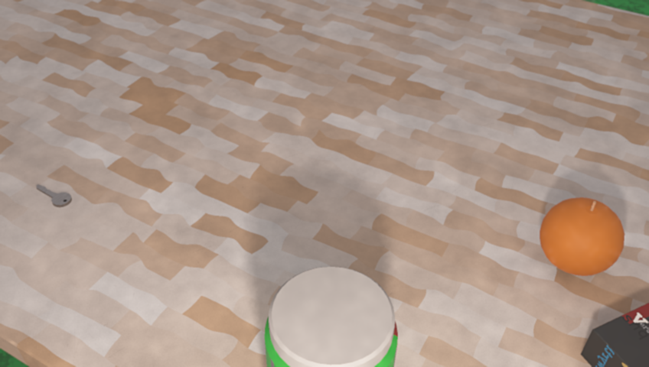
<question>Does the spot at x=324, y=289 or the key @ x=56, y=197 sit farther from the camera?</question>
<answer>the key @ x=56, y=197</answer>
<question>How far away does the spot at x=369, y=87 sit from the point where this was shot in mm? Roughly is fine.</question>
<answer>872 millimetres</answer>
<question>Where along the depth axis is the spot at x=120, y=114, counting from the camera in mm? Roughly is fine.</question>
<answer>819 millimetres</answer>
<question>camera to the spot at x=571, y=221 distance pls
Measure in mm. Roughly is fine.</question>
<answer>596 millimetres</answer>
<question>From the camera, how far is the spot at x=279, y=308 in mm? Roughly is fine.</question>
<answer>412 millimetres</answer>
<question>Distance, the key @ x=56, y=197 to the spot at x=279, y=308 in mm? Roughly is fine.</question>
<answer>391 millimetres</answer>
